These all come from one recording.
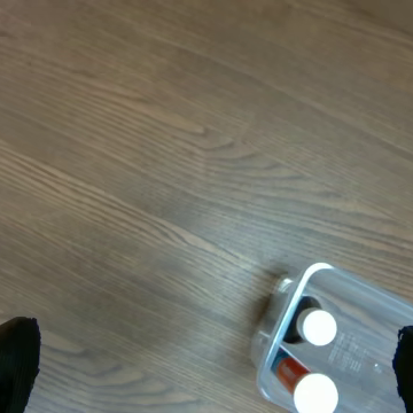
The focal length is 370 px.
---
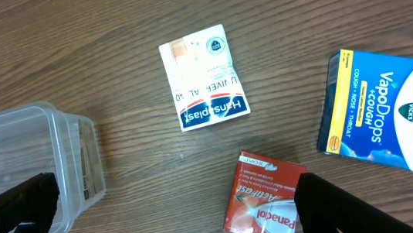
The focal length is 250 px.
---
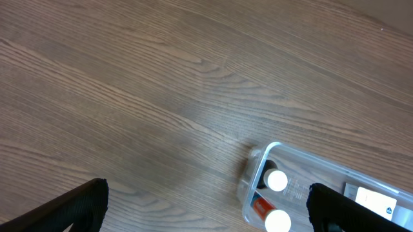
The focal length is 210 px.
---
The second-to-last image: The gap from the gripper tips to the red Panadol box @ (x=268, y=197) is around 206 millimetres.
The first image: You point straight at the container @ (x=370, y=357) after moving 180 millimetres right and 277 millimetres down.
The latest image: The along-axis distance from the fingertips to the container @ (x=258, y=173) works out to 181 millimetres.
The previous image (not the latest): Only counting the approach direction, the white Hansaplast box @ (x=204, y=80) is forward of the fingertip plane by 194 millimetres.
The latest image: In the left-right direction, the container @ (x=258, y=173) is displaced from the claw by 79 millimetres right.
